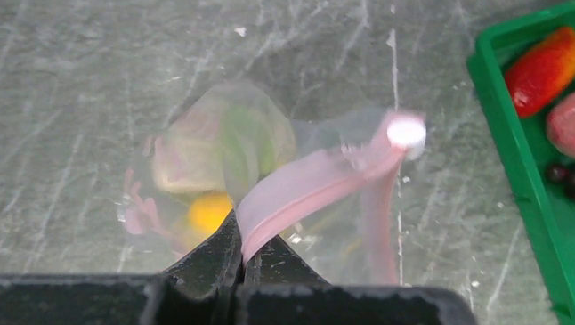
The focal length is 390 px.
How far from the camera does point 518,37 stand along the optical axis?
0.43 metres

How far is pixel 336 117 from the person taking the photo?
1.479 ft

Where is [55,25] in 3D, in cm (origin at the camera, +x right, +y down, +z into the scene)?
(-28.0, -16.6, 44.8)

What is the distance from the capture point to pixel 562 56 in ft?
1.35

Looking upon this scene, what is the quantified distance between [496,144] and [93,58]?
19.08 inches

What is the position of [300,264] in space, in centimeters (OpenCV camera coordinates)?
(0.3, 2.3, 8.7)

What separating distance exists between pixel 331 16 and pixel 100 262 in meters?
0.40

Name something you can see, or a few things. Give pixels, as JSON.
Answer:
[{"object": "white-and-green vegetable", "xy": [222, 135]}]

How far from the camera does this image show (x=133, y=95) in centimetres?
44.6

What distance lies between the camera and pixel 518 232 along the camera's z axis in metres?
0.45

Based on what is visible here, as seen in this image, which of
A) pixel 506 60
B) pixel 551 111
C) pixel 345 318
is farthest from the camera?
pixel 506 60

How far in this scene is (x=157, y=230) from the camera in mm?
433

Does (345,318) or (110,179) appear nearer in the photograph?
(345,318)

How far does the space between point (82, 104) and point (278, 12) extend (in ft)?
0.84

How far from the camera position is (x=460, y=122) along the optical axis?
1.491ft

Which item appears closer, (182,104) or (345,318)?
(345,318)

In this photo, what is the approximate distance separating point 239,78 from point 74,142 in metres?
0.21

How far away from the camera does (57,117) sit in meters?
0.44
